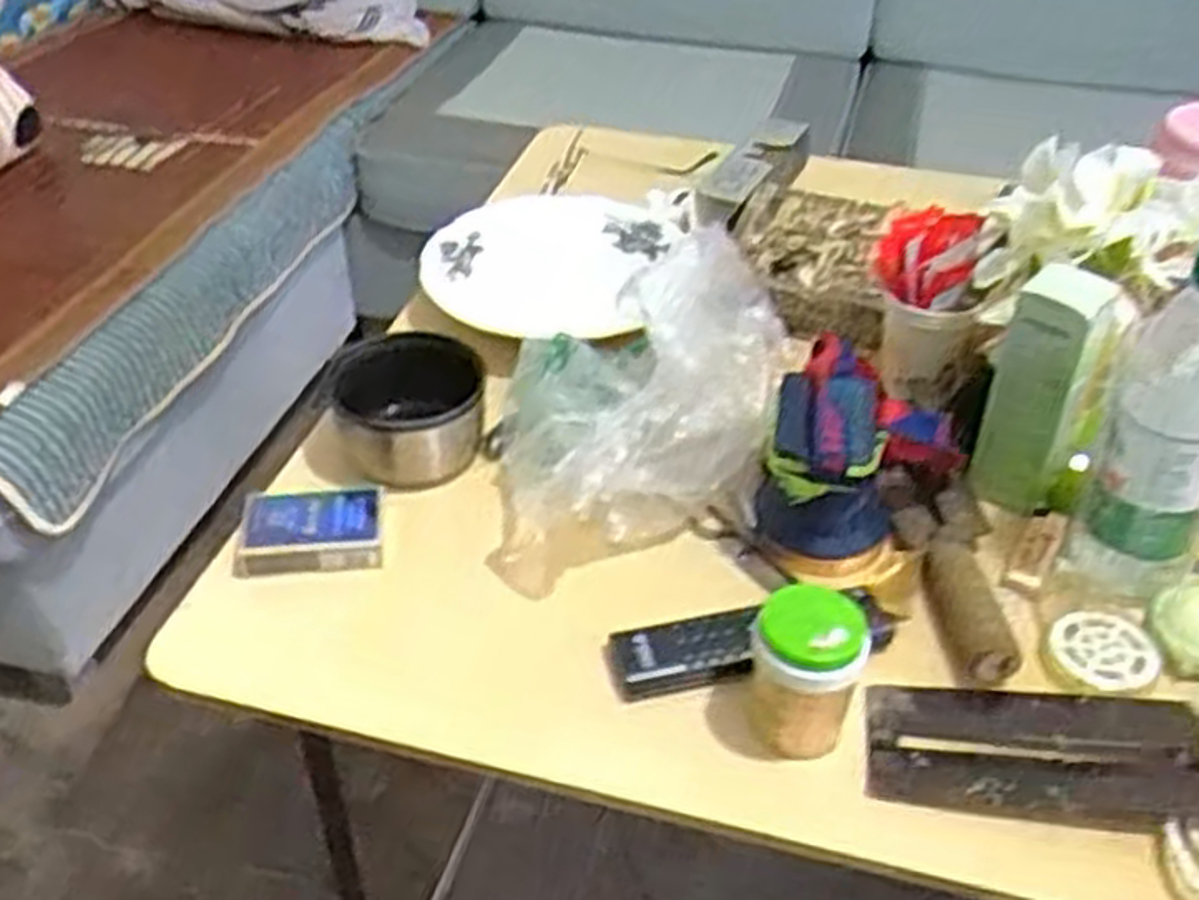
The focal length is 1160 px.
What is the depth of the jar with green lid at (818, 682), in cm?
61.5
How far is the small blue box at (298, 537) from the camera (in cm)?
74.7
